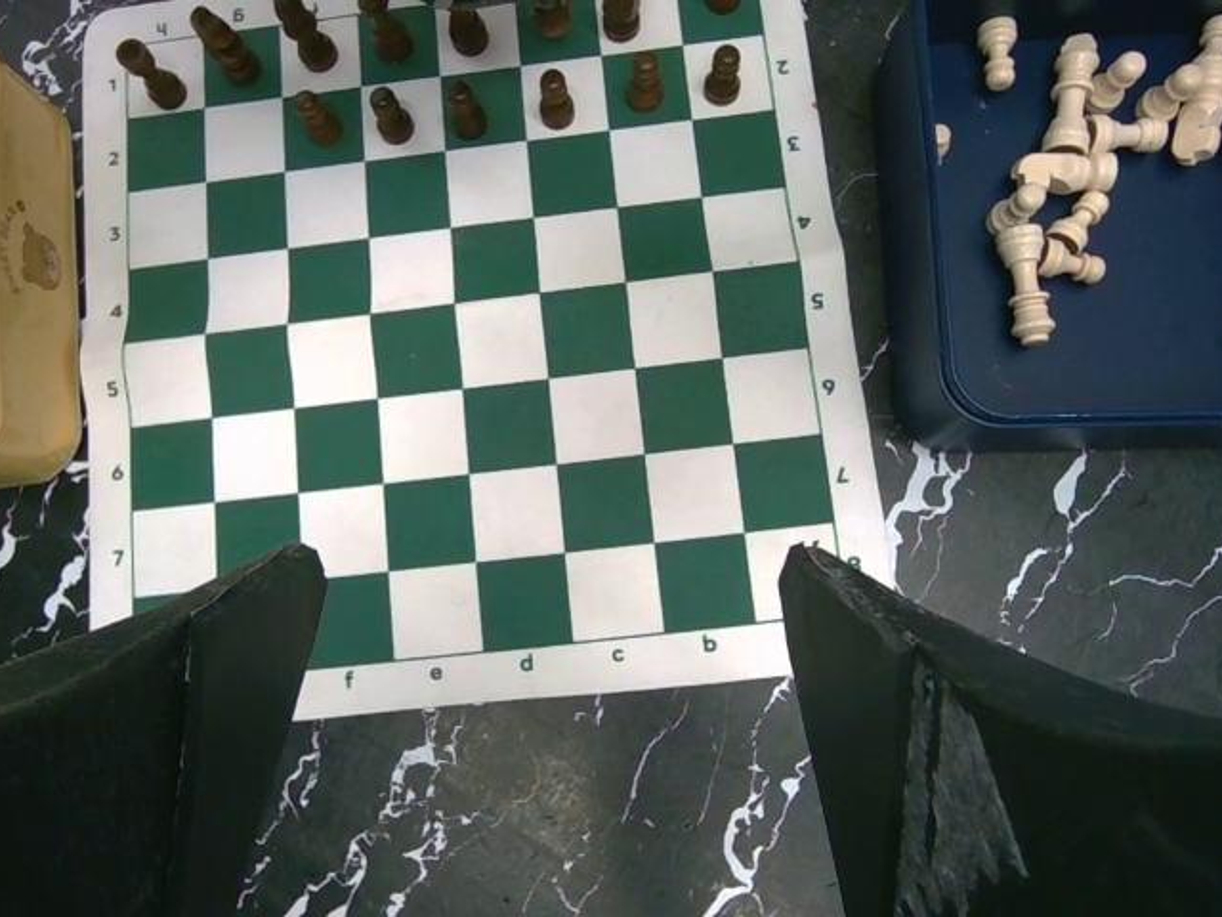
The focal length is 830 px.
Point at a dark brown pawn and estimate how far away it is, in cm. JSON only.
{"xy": [163, 86], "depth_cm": 37.0}
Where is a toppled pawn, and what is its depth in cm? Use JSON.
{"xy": [231, 52], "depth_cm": 36.4}
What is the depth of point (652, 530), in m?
0.341
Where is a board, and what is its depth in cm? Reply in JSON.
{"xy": [472, 362], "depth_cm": 35.5}
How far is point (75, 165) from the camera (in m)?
0.381
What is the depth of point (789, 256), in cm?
35.4
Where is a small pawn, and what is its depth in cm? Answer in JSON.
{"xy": [1125, 71], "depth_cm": 33.3}
